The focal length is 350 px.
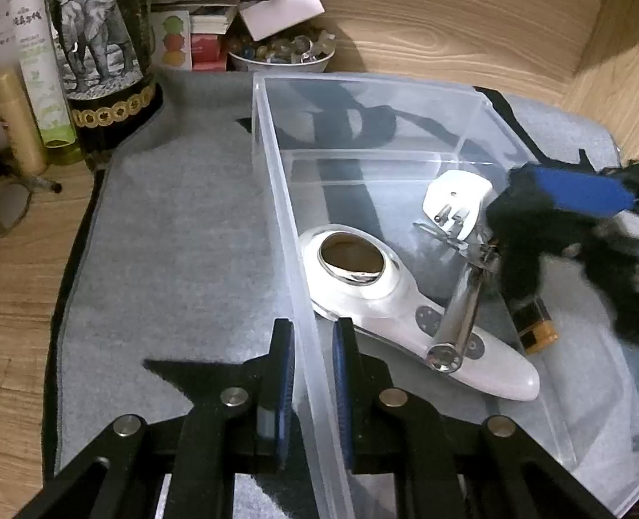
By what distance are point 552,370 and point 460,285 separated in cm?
9.4

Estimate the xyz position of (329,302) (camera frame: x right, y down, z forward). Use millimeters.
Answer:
(4, 19, 151)

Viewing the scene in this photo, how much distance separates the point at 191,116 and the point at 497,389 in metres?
0.279

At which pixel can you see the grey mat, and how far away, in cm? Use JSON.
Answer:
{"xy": [178, 237], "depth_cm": 19.7}

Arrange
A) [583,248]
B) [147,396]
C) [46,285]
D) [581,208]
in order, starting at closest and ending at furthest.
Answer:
[583,248] → [581,208] → [147,396] → [46,285]

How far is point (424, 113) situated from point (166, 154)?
0.182m

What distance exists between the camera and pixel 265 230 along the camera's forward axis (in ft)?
0.678

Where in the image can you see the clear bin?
(315, 443)

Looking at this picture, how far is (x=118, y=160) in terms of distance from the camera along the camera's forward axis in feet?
0.667

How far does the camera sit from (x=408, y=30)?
13.70 inches

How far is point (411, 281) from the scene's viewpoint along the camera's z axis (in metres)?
0.164

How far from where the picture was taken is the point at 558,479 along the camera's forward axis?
1.86 inches

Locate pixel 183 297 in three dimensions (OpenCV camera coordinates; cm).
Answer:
(-7.2, 2.1, 17.5)

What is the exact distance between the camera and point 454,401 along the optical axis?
16.1 cm

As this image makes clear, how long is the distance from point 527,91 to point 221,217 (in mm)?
493

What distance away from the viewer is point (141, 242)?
19.1 cm

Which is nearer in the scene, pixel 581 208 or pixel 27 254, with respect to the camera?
pixel 581 208

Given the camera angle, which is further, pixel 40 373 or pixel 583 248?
pixel 40 373

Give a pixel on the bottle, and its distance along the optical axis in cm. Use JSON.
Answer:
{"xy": [98, 14], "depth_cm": 13.4}

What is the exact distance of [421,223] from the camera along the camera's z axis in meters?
0.228
